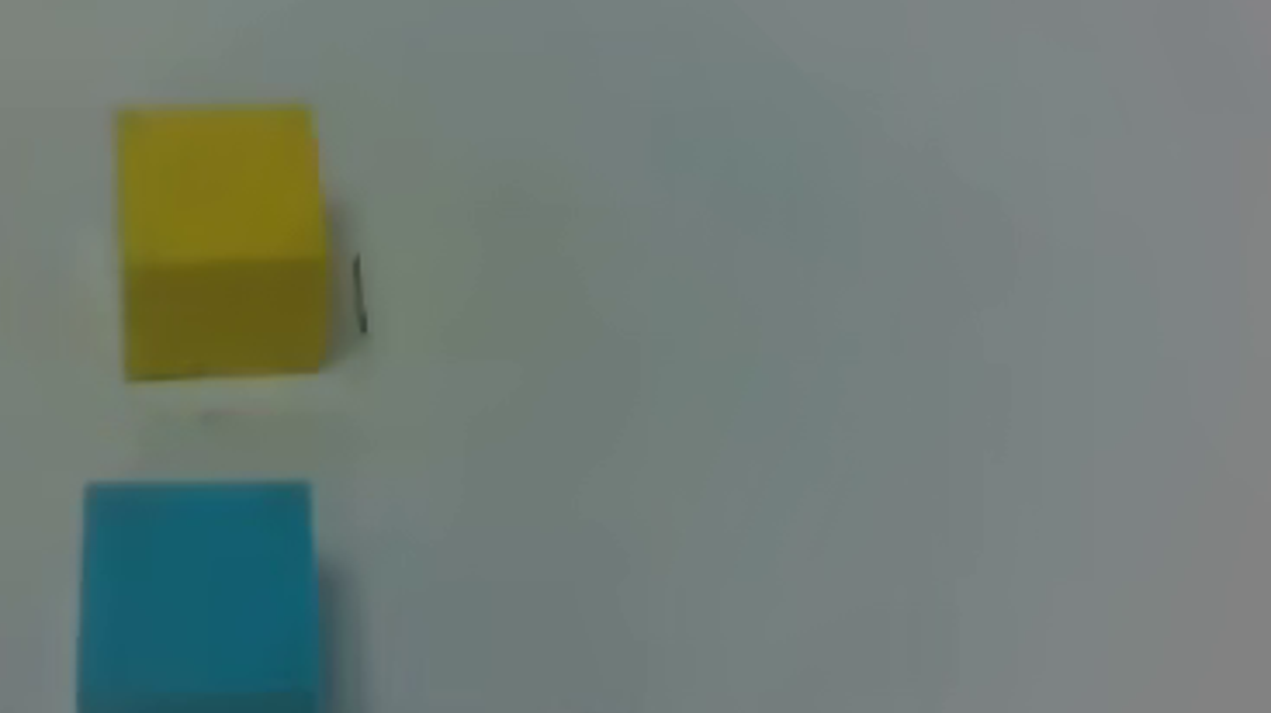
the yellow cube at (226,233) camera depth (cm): 38.7
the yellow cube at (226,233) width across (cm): 3.8
